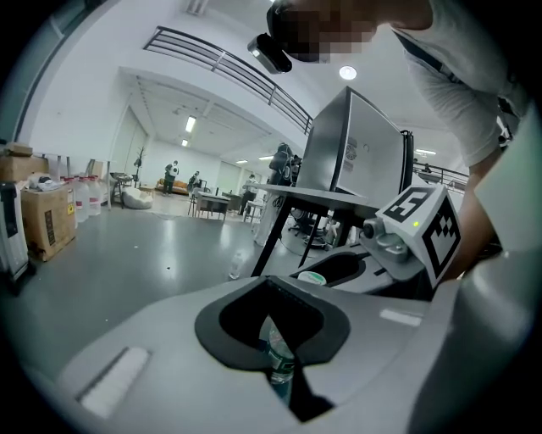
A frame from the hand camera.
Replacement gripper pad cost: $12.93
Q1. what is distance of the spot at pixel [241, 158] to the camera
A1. 19.2 ft

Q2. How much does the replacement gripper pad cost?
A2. The replacement gripper pad costs $12.93.

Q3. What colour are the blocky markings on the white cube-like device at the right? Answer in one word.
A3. Black

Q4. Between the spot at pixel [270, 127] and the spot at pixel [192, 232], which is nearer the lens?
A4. the spot at pixel [192, 232]

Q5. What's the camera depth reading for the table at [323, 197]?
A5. 0.9 ft

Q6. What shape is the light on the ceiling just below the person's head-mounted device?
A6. The light is round.

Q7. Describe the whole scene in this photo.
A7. A wide, fisheye view shows a large indoor room with white walls, a smooth grey floor and a railed upper level. A person wearing a head-mounted device leans in at the upper right, next to a table. Other tables and people are in the background, and boxes and bottles sit along the left side.

